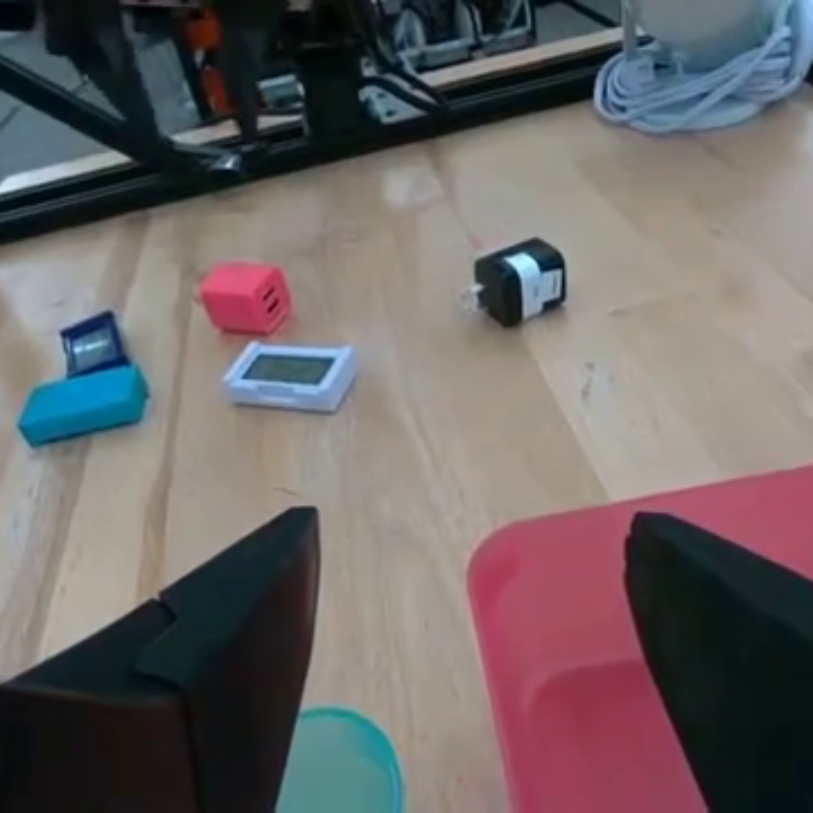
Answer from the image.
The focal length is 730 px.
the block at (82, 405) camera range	383 millimeters.
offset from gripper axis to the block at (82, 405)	Left 178 millimeters and down 77 millimeters.
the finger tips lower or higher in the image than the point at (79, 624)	Higher.
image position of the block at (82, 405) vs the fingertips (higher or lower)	Higher.
